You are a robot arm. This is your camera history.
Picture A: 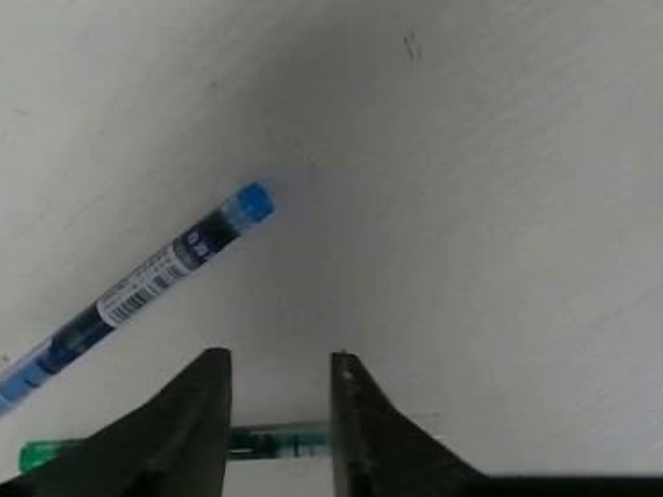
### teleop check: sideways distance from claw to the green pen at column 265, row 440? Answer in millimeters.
left by 8

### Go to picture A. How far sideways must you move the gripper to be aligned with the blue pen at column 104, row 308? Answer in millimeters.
left by 53

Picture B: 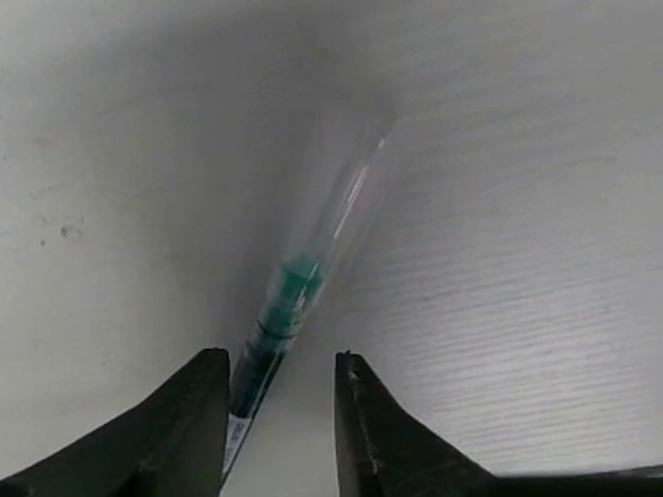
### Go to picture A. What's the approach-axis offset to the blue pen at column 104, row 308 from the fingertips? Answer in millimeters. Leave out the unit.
41

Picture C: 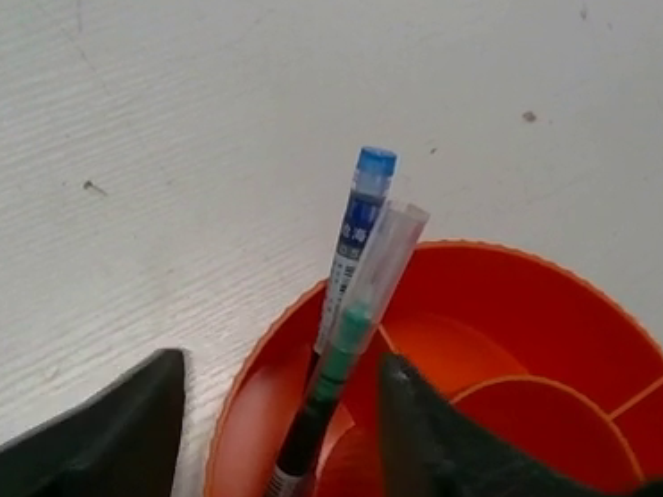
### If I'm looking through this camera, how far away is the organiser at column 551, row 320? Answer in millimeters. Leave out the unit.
224

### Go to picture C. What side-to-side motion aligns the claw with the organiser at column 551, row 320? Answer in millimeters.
right by 84

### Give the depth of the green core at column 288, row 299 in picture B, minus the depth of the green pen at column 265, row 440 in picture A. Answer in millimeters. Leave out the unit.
-90

